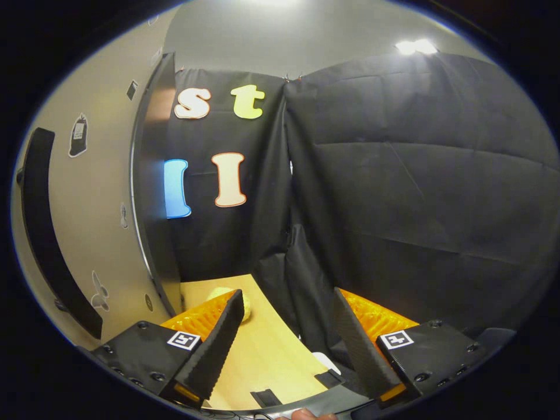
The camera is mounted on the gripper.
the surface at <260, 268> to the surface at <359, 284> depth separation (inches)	16
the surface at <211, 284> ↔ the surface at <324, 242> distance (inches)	23
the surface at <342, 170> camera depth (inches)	25
